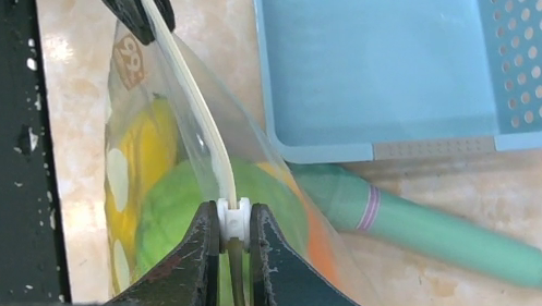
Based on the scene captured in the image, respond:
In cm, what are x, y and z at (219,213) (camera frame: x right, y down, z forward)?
(-1.4, 1.7, 13.0)

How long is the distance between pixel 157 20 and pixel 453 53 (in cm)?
31.9

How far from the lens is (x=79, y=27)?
37.7 cm

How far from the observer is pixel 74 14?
37.9 cm

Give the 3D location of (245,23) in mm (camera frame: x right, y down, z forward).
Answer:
(-21, -108, 390)

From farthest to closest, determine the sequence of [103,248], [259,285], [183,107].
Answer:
[103,248]
[183,107]
[259,285]

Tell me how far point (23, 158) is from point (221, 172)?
11.04 inches

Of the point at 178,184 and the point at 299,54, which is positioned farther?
the point at 299,54

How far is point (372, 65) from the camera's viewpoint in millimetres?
393

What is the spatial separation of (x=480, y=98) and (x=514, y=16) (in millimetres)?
68

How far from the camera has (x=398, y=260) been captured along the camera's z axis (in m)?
0.368

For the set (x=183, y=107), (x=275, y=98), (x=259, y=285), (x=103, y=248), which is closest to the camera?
(x=259, y=285)

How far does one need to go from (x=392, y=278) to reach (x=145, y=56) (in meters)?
0.277

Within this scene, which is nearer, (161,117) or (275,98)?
(161,117)

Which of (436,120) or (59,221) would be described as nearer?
(59,221)

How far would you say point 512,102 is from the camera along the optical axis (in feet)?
1.228

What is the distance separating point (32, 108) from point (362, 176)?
26.6 centimetres

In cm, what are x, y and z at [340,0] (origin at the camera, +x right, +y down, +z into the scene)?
(5.9, -12.9, 40.1)

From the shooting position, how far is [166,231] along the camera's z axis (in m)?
0.164

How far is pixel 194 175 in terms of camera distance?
0.520 feet

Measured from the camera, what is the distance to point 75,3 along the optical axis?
380 millimetres

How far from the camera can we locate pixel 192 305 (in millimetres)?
74

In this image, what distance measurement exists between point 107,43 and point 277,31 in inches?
5.49
